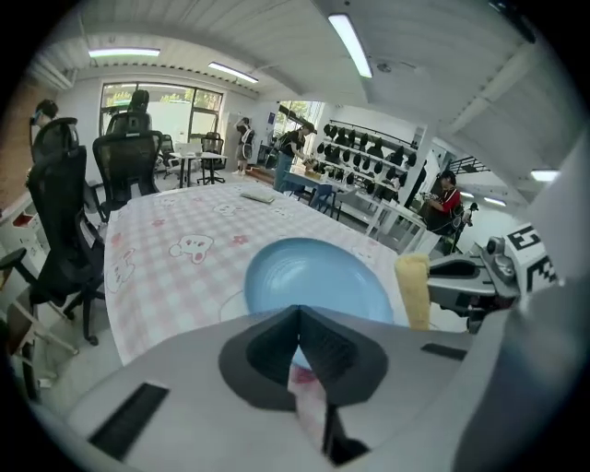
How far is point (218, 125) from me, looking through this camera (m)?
I'd estimate 3.317 m.
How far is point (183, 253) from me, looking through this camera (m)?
I'd estimate 0.220 m.
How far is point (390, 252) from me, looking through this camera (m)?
I'd estimate 0.436 m.
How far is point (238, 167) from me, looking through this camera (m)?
I'd estimate 3.961 m.
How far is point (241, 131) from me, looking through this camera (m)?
I'd estimate 3.353 m.
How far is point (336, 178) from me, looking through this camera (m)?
I'd estimate 2.799 m.
